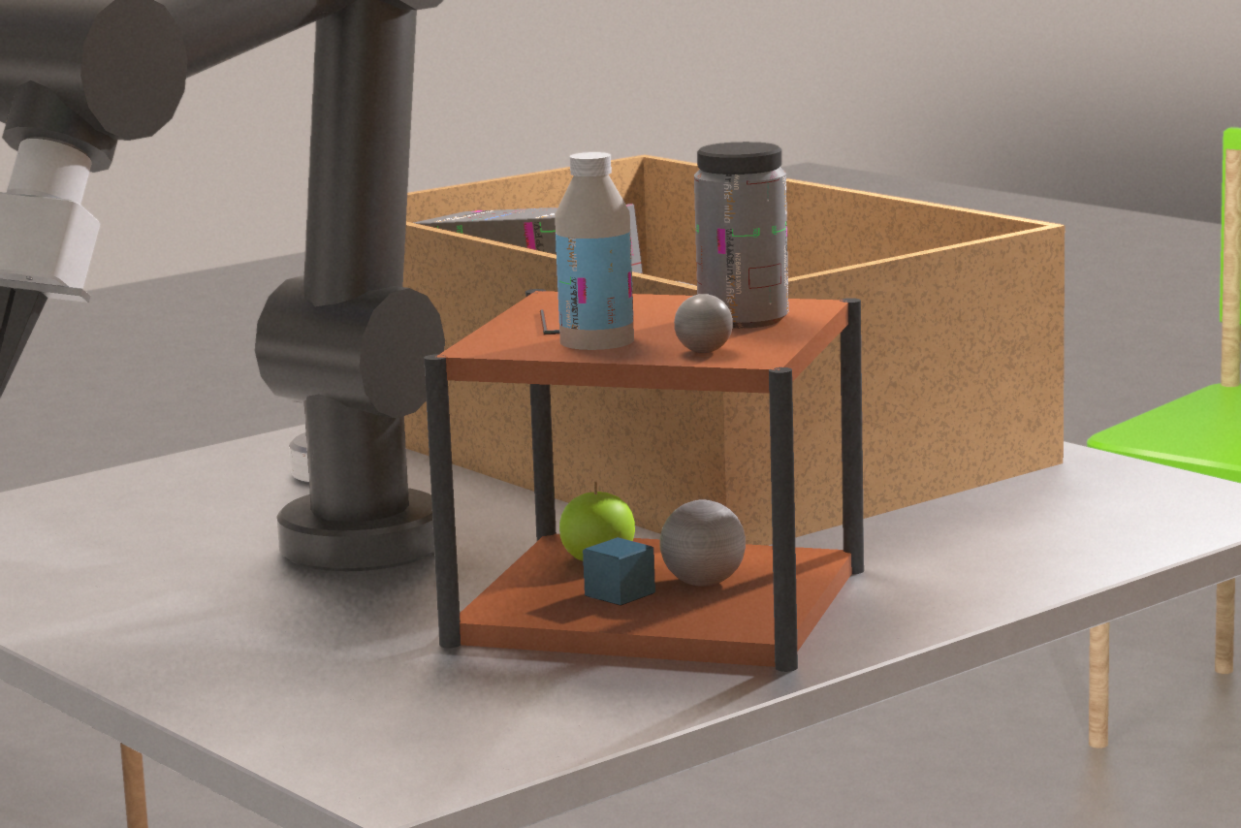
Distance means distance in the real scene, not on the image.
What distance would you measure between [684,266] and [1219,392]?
1.510 metres

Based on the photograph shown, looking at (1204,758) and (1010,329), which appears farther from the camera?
(1204,758)

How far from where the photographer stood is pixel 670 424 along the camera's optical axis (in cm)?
228.6

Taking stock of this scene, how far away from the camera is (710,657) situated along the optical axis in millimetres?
2010

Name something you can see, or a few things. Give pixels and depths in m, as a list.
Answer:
- bottle (593,259): 2.001 m
- jar (743,230): 2.044 m

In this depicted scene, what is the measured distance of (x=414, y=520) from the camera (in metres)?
2.267

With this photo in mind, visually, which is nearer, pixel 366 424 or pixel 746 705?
pixel 746 705

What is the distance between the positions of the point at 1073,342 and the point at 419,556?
436.0 centimetres

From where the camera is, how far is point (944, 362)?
2.374 m

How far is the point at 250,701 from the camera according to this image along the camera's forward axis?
1.964 m

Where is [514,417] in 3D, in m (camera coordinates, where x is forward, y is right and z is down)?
(2.467, -0.096, 0.003)

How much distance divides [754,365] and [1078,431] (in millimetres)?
3813

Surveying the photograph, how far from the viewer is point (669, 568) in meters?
2.117

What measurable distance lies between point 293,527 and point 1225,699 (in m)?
2.254

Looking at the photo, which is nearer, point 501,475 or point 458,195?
point 501,475

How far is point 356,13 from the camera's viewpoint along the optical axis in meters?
2.200

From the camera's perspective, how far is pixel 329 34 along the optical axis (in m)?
2.210

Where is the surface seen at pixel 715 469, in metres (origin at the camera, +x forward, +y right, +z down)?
(2.248, 0.078, 0.046)
